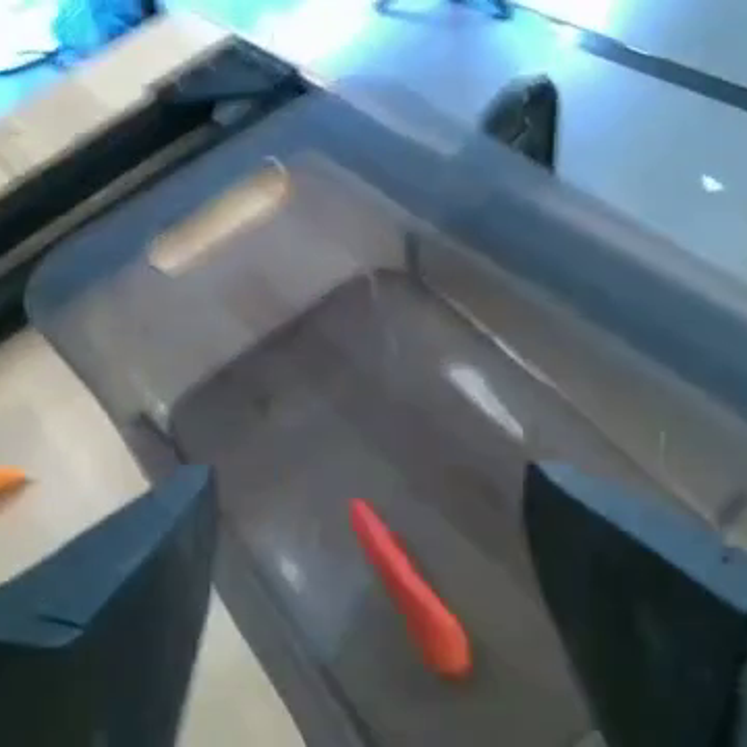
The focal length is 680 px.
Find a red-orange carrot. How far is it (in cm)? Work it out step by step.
Pixel: (405, 592)
Edge pixels: (366, 501), (460, 676)
Size in the image = √((460 - 366)² + (676 - 501)²) = 199 px
Real size ≈ 6.1 cm
Distance from the camera = focal length · real size / size in the image = 680 · 6.1 / 199 = 20.8 cm
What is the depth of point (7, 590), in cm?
6.6
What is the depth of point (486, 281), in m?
0.277
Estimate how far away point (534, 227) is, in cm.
27.5
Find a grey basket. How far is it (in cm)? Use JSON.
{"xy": [287, 416], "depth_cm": 25.8}
